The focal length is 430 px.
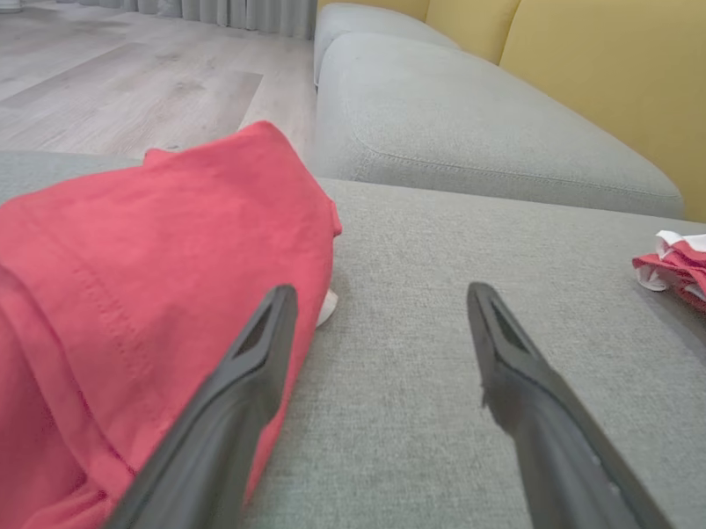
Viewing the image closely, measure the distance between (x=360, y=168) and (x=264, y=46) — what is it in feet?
8.387

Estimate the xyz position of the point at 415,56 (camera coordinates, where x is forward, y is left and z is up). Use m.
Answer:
(1.057, -0.157, 0.518)

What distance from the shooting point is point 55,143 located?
3.854 feet

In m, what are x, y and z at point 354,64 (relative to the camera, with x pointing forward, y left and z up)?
(0.950, -0.006, 0.444)

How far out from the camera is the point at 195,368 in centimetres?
13.5

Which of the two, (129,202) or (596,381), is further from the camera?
(596,381)

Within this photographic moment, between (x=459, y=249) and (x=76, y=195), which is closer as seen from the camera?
(x=76, y=195)

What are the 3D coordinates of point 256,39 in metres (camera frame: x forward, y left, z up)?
(2.840, 0.628, 1.476)

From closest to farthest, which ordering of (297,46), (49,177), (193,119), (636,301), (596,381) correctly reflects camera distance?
(596,381) < (636,301) < (49,177) < (193,119) < (297,46)

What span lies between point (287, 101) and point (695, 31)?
144.5 centimetres

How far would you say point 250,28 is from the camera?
319.4cm

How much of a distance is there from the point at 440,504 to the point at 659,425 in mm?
110

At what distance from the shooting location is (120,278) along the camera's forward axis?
0.132 metres

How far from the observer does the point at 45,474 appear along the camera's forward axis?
119mm

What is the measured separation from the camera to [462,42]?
70.21 inches

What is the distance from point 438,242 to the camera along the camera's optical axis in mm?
283

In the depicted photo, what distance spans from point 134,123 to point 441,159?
3.867 feet

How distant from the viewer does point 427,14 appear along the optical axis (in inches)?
95.05

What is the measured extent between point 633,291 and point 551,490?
0.246 metres

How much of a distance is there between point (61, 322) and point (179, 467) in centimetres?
7.0

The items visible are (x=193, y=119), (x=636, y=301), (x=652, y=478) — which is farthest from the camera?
(x=193, y=119)

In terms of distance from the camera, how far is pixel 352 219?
299 millimetres
